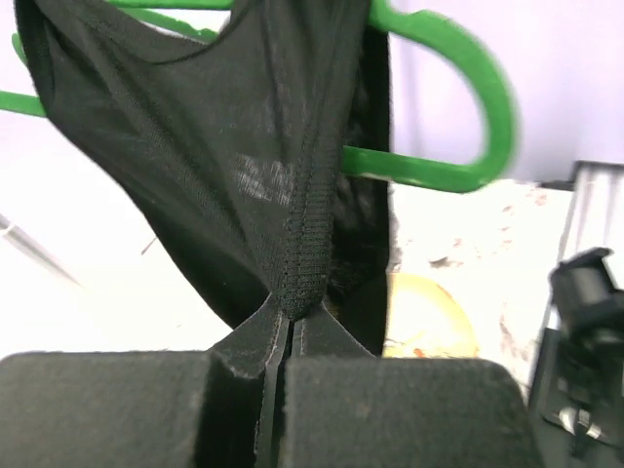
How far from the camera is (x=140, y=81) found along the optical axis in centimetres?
18.7

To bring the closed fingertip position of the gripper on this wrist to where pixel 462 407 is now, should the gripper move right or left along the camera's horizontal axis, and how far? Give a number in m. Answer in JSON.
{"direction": "right", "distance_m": 0.018}

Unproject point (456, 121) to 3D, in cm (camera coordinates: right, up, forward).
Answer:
(24.7, 20.4, 66.0)

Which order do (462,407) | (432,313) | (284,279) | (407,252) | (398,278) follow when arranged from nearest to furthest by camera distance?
1. (462,407)
2. (284,279)
3. (432,313)
4. (398,278)
5. (407,252)

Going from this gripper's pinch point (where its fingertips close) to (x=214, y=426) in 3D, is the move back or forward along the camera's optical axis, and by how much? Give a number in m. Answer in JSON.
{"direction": "back", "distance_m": 0.108}

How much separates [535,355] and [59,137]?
793mm

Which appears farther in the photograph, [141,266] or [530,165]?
[141,266]

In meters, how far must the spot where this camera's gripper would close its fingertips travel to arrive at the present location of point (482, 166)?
0.09

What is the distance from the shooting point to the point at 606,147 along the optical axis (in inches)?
22.18

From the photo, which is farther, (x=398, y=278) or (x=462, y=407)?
(x=398, y=278)

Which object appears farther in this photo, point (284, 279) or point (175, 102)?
point (175, 102)

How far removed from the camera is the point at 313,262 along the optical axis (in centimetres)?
10.9

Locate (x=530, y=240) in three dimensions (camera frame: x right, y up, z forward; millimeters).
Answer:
(313, -2, 549)

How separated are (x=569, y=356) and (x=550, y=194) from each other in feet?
0.89

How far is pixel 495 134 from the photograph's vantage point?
0.15 meters

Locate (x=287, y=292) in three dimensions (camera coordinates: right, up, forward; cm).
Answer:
(-0.8, -1.5, 10.6)

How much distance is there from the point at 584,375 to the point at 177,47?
0.50 meters

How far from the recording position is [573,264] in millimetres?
366

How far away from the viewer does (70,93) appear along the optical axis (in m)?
0.21

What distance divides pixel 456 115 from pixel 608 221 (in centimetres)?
28.0

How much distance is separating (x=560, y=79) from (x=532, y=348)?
37.1cm

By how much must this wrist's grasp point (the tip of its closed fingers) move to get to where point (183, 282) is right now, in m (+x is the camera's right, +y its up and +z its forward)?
(-0.233, -0.061, 0.547)

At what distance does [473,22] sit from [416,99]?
157mm

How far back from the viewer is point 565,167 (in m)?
0.62

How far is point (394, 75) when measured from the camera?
65.5 cm

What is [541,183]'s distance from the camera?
2.036ft

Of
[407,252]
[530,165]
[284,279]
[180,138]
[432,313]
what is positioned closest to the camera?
[284,279]
